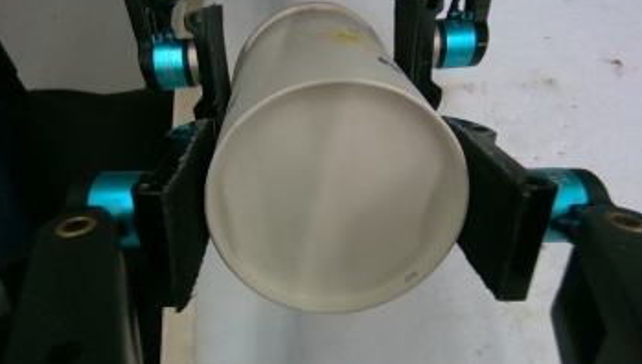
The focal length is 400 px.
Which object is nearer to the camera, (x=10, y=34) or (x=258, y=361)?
(x=258, y=361)

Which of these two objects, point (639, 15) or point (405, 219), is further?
point (639, 15)

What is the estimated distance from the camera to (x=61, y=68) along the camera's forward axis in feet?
3.153

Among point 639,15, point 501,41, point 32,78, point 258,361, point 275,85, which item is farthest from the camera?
point 32,78

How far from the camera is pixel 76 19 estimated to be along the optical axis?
1.036 m

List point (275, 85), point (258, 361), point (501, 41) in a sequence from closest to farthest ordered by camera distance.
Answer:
point (275, 85) < point (258, 361) < point (501, 41)

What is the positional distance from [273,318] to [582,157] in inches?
7.36

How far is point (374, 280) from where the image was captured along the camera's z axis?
0.091 m

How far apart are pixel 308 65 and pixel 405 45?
0.059m

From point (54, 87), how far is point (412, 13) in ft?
3.553

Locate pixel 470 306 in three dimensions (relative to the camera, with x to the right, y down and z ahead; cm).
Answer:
(6.7, 5.6, 18.6)

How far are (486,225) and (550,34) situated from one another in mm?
242

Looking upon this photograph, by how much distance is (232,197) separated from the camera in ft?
0.264

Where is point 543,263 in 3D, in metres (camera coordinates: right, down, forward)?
(0.105, 0.039, 0.198)

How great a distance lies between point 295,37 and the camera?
9.5cm

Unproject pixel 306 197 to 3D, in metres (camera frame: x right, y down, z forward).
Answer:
(-0.003, 0.003, 0.081)

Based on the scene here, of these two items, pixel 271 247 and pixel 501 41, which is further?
pixel 501 41

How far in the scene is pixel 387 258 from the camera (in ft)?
0.292

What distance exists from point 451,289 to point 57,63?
112.7 centimetres

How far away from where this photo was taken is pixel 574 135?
0.234 meters

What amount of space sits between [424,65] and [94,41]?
1138 millimetres

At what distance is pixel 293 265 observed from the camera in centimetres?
8.8

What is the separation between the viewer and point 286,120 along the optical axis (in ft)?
0.243
